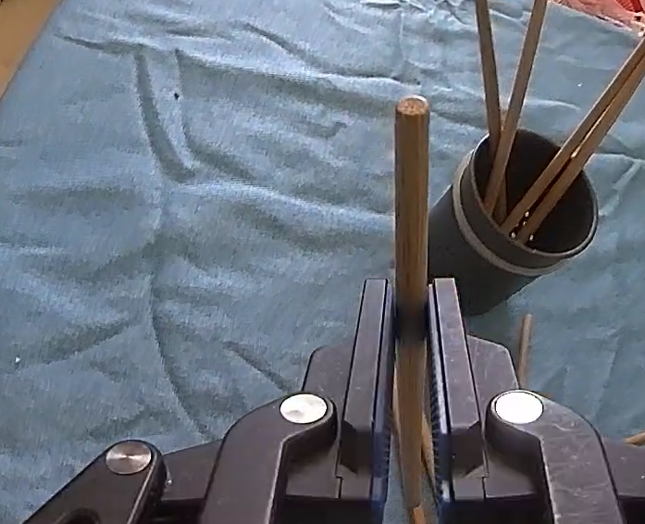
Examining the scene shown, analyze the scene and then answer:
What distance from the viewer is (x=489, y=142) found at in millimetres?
286

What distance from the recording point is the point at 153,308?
313 millimetres

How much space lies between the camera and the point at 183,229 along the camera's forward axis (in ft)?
1.103

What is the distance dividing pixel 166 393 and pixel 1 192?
159 millimetres

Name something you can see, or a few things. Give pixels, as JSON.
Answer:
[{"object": "grey holder", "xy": [512, 220]}]

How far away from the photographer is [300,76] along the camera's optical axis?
40.8cm

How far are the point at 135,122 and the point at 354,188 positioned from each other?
155mm

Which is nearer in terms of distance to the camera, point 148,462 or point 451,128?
point 148,462

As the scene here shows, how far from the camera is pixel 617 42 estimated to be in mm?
540

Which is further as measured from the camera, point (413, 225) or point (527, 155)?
point (527, 155)

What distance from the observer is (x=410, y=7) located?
0.477 meters

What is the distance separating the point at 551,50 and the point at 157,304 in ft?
1.426

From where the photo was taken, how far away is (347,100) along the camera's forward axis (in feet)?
1.348

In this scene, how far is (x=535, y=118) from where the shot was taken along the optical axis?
17.63 inches

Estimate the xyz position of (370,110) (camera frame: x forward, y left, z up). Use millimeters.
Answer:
(411, -35, 112)

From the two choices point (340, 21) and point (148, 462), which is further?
point (340, 21)

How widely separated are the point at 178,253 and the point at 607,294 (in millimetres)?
302

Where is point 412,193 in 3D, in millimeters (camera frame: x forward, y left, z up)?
(114, -18, 14)
